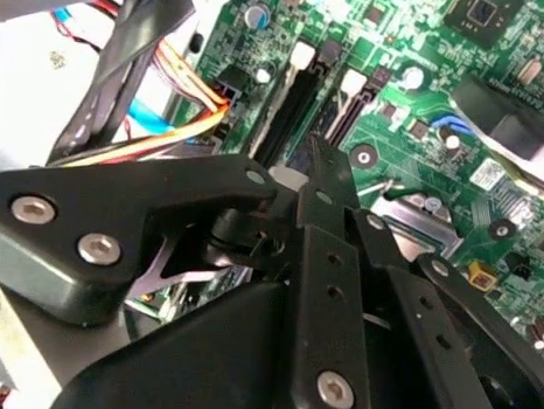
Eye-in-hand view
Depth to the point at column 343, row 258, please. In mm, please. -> The camera is 97 millimetres from the point at column 343, row 258.
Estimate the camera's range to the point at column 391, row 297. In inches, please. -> Depth: 3.8 inches.
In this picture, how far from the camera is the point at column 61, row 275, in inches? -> 2.7 inches or so.
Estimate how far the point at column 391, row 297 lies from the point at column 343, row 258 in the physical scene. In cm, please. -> Roughly 1.3 centimetres.
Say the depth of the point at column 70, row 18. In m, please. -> 0.139 metres or so.
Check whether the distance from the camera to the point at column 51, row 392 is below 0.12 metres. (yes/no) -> Yes.
